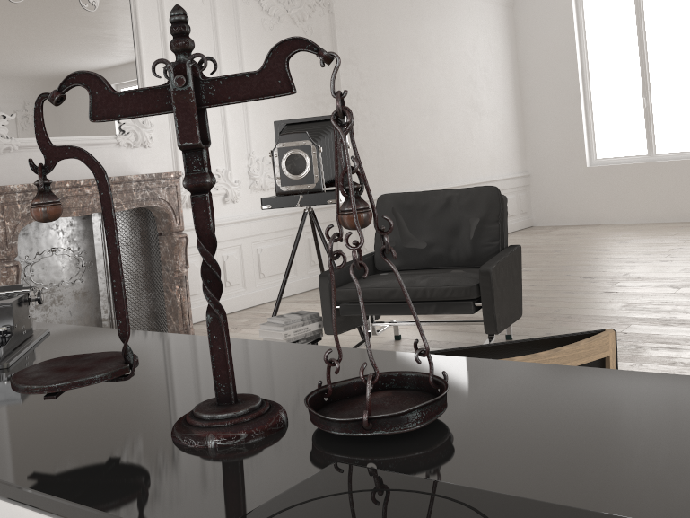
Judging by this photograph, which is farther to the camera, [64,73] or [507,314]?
[64,73]

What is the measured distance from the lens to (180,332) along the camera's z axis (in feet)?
19.1

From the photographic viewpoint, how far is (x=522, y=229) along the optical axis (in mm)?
11614

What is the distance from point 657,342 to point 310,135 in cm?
243

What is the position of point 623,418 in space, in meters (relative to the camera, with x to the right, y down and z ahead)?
(0.28, 0.16, 0.84)

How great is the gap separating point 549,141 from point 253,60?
5894mm

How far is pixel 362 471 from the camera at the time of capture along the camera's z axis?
743mm

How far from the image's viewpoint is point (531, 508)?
640 mm

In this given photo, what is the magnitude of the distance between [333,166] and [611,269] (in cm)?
331

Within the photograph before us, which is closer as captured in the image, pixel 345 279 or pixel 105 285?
pixel 345 279

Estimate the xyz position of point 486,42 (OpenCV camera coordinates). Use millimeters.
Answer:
(1974, -3000, 10834)

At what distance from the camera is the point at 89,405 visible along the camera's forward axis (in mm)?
1069

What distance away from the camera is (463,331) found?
211 inches

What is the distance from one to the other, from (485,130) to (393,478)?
10.4 m

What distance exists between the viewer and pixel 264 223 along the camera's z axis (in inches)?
282

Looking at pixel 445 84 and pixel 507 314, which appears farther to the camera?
pixel 445 84

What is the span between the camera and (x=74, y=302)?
226 inches

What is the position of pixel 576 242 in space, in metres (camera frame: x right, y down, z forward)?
(2.74, -0.20, 9.48)

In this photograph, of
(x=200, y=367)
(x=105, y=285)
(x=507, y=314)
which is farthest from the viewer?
(x=105, y=285)

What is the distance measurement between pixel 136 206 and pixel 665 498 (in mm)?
5136

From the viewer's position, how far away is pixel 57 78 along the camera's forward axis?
5472 mm

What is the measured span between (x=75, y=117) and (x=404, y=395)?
522cm

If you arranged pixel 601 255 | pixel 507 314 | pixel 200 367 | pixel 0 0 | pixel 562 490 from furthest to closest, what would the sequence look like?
pixel 601 255
pixel 0 0
pixel 507 314
pixel 200 367
pixel 562 490
